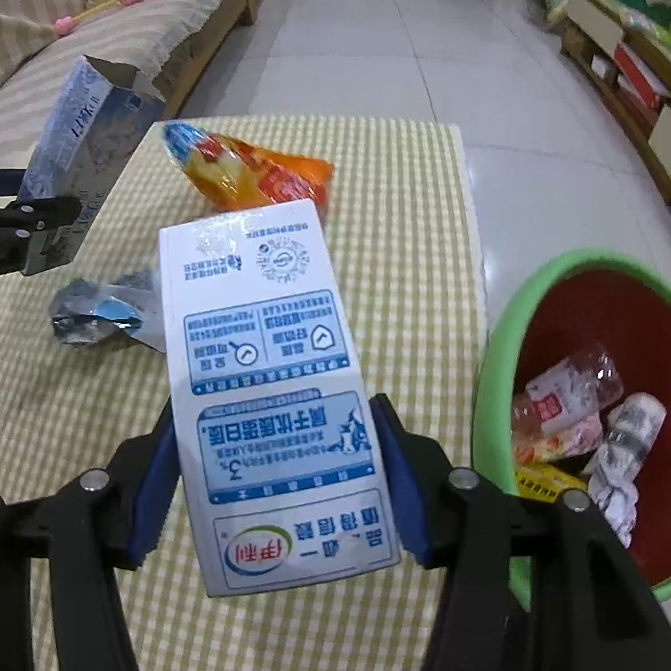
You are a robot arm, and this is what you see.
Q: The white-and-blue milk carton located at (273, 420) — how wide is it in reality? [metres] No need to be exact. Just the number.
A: 0.05
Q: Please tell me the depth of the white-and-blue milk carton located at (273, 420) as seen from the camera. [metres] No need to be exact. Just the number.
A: 0.10
